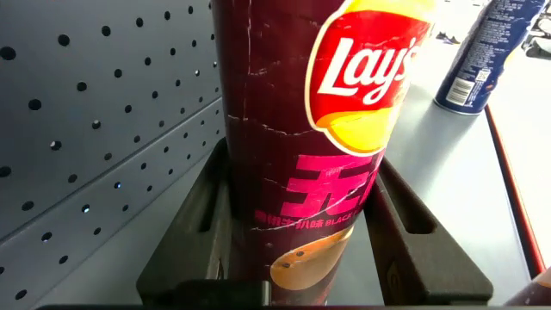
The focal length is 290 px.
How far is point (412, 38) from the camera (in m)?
0.060
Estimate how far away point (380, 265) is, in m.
0.089
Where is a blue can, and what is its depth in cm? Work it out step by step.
Location: (502, 26)
Edge pixels: (467, 37), (505, 60)
Apparent size = √((505 − 467)² + (60 − 37)²) = 44 px
True size ≈ 5.1 cm
Distance from the camera = focal length × true size ÷ apparent size = 290 × 5.1 ÷ 44 = 33.6 cm
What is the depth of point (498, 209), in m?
0.243
